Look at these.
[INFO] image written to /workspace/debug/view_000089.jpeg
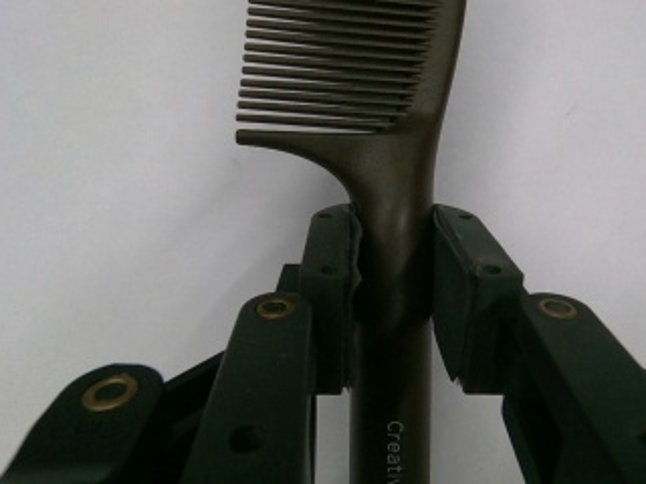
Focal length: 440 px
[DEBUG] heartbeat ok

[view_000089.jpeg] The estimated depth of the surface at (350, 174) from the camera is 9 cm.
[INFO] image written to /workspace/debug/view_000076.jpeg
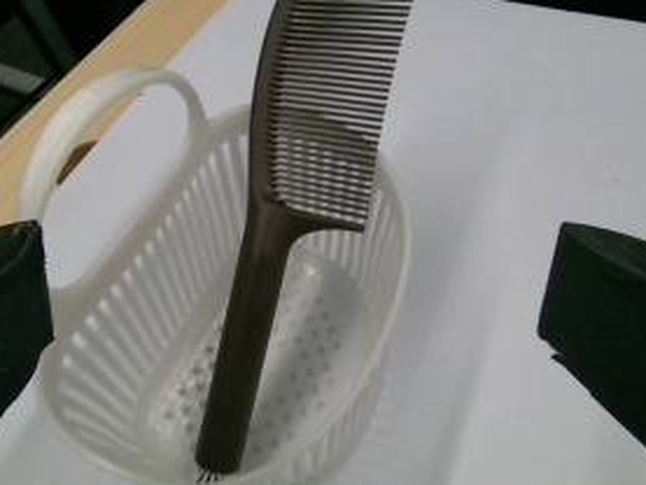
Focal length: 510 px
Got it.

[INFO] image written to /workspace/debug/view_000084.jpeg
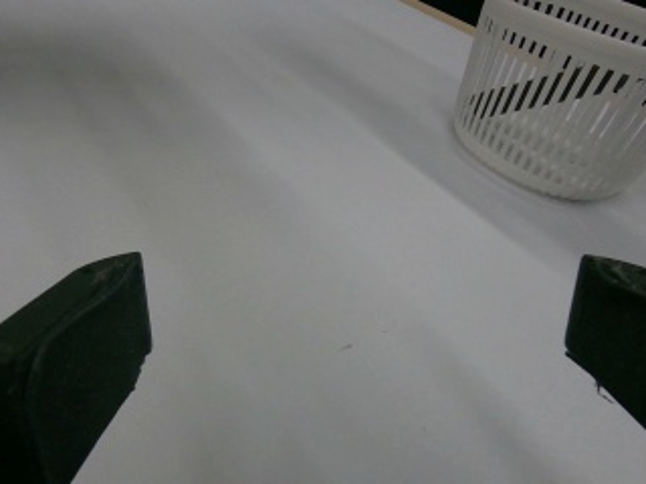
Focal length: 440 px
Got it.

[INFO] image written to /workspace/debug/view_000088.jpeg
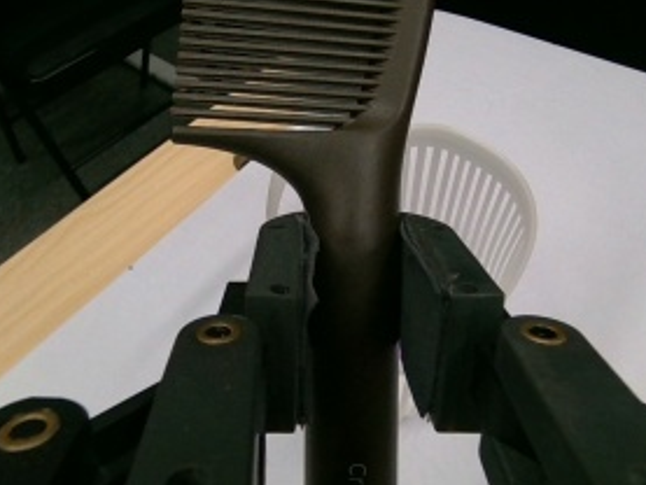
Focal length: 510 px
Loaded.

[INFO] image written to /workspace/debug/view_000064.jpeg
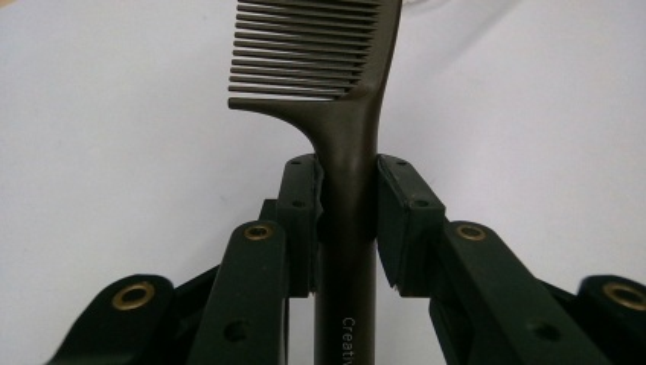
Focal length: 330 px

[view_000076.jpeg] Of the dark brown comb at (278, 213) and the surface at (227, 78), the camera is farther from the surface at (227, 78).
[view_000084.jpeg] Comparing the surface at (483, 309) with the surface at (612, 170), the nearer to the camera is the surface at (483, 309).
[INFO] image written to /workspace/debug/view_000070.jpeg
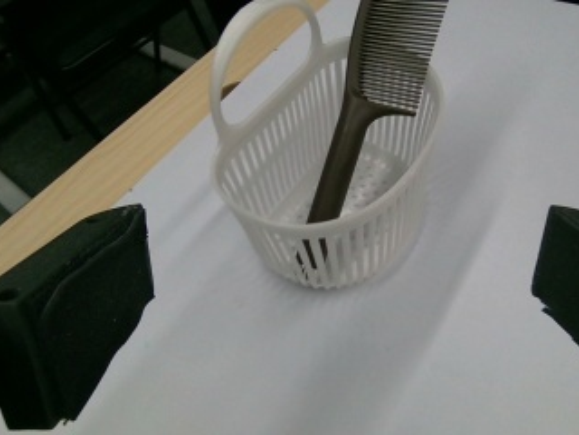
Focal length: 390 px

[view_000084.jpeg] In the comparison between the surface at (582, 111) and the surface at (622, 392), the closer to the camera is the surface at (622, 392).
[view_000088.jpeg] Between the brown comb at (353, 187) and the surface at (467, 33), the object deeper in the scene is the surface at (467, 33).
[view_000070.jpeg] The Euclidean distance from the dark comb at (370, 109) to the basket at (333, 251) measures 9 cm.
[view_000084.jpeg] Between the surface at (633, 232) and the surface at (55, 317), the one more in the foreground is the surface at (55, 317).
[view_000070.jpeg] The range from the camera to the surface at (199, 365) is 24 cm.
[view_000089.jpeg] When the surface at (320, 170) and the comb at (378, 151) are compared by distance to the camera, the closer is the comb at (378, 151).
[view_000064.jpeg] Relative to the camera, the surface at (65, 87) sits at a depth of 20 cm.
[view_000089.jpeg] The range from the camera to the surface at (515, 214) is 13 cm.
